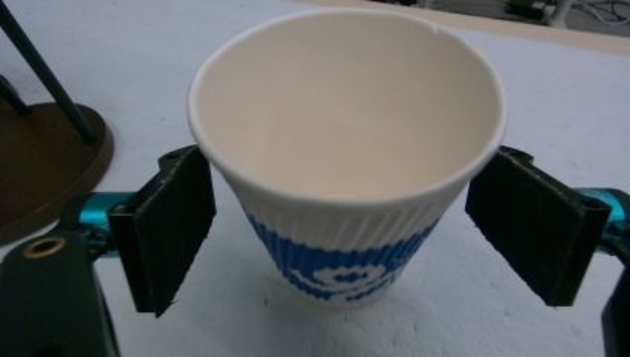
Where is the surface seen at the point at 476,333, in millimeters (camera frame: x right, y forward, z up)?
(62, 124, -60)

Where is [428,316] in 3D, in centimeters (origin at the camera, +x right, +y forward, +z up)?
(4.5, 12.9, -5.5)

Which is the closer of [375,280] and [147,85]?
[375,280]

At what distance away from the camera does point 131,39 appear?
11.56 inches

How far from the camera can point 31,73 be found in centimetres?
26.1

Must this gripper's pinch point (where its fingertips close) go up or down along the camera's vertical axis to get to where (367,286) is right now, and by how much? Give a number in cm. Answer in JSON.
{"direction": "down", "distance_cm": 2.8}

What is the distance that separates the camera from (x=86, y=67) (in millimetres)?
265

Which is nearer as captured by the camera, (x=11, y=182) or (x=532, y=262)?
(x=532, y=262)

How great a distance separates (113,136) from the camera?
8.18 inches

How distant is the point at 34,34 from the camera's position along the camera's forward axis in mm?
308

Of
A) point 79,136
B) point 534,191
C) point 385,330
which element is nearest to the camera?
point 534,191

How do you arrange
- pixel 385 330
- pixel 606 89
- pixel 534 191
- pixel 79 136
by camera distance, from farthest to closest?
pixel 606 89
pixel 79 136
pixel 385 330
pixel 534 191

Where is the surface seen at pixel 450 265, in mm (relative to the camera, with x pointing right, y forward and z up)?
(60, 142, -39)

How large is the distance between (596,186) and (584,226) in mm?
136

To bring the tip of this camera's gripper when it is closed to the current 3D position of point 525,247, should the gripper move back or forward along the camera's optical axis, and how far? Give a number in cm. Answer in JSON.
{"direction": "back", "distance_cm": 3.3}

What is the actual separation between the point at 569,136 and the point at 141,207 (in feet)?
0.74

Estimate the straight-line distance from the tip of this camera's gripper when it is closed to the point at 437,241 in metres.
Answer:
0.07

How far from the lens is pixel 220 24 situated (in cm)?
30.4

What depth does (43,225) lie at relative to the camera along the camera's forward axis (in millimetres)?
162

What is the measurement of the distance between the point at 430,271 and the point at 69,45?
353 millimetres

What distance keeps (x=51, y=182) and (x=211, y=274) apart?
10.4cm

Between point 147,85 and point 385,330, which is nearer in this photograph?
point 385,330

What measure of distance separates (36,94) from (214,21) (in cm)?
15.8

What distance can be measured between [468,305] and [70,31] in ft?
1.31

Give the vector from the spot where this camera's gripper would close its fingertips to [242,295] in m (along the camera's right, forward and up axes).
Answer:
(-0.040, 0.025, -0.043)

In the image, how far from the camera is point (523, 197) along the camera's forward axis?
78 mm

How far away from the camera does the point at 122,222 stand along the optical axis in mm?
65
